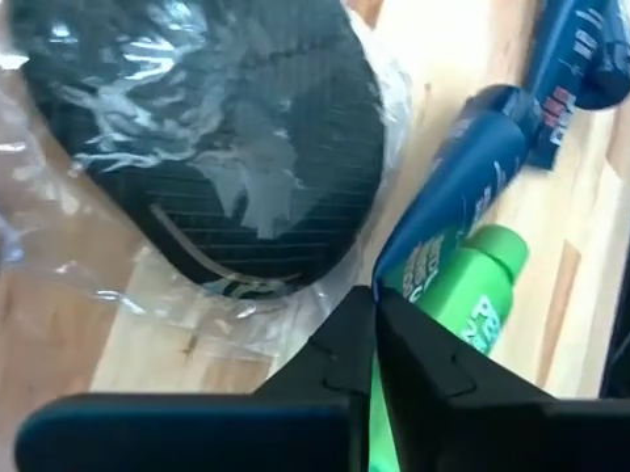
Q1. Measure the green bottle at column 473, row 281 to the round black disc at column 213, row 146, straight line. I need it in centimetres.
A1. 9.4 cm.

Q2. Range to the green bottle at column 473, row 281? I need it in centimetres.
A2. 13.8 cm.

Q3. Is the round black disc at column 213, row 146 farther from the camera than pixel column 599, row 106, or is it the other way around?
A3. Pixel column 599, row 106.

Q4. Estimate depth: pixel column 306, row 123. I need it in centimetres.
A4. 10.6 cm.

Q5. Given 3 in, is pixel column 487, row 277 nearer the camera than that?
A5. No.

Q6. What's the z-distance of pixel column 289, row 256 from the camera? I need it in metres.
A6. 0.104 m.

